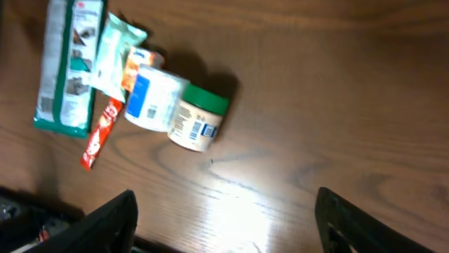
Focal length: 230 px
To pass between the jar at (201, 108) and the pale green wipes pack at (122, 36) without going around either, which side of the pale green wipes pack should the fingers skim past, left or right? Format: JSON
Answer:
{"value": "right"}
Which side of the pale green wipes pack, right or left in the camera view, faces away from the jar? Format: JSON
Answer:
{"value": "left"}
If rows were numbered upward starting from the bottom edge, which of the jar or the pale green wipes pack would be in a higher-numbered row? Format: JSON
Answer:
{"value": "the pale green wipes pack"}
